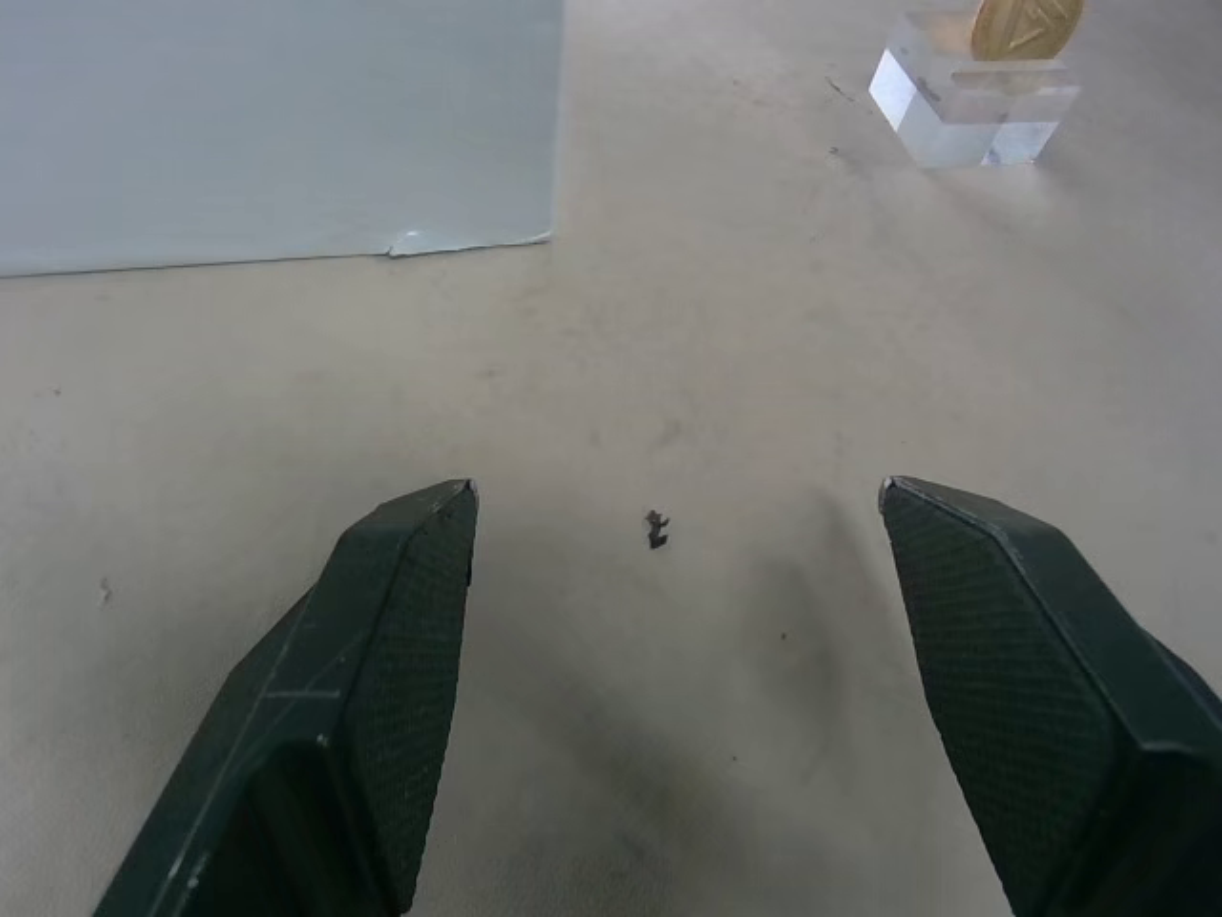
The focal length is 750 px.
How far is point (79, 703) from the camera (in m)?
0.090
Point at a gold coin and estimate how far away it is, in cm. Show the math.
Position in the image: (1016, 29)
Edge pixels: (974, 30), (1072, 30)
Apparent size = 1072 − 974 = 98 px
True size ≈ 2.2 cm
Distance = focal length × true size ÷ apparent size = 750 × 2.2 ÷ 98 = 16.8 cm
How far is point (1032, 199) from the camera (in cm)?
17.9
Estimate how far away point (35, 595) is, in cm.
9.8
